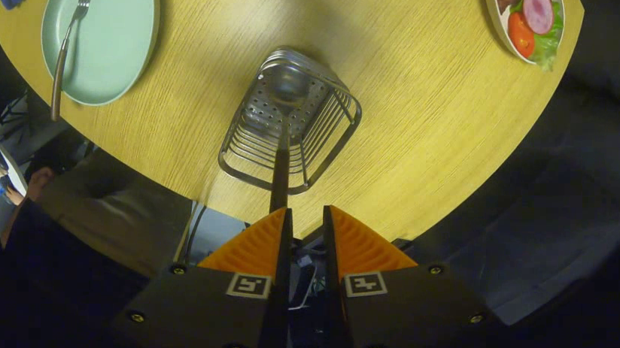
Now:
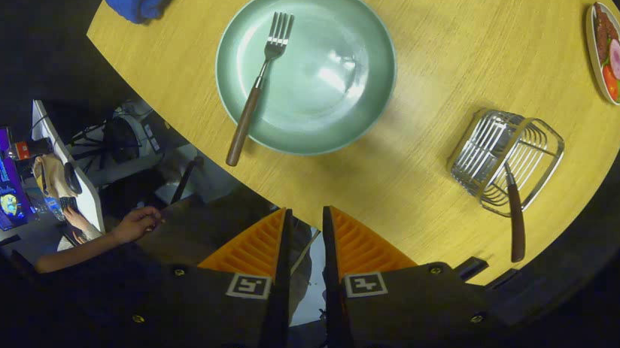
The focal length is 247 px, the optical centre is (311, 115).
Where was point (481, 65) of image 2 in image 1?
out of view
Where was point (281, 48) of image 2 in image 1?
[84, 10]
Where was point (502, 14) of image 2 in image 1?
out of view
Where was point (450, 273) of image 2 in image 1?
on the gripper
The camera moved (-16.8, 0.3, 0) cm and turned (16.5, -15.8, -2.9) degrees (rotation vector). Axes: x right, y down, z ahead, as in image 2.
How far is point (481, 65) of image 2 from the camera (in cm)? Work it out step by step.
In image 1: out of view, so can't triangulate
Estimated depth ≈ 23.7 cm
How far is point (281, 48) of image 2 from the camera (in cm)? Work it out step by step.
In image 1: (84, 10)
Lens distortion: too large to triangulate
Estimated depth ≈ 26.9 cm
